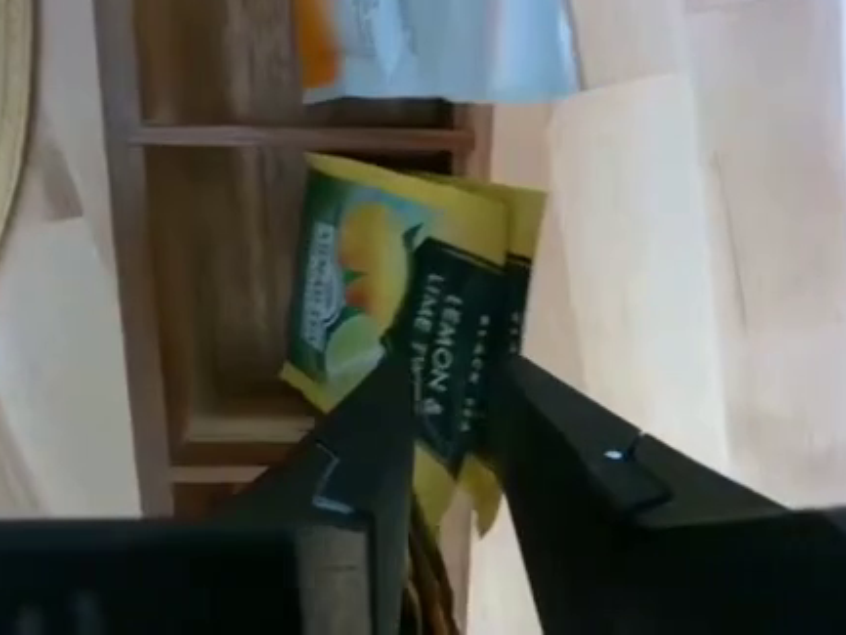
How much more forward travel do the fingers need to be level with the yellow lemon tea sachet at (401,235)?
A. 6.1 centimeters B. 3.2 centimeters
B.

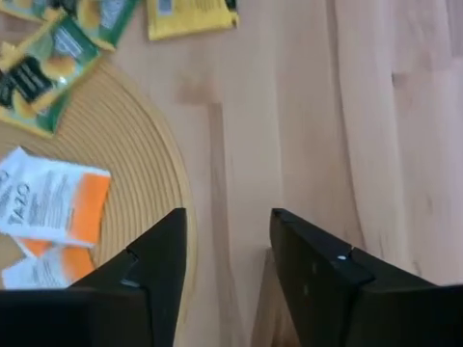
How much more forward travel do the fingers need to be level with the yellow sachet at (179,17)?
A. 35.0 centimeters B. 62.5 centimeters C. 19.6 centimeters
C.

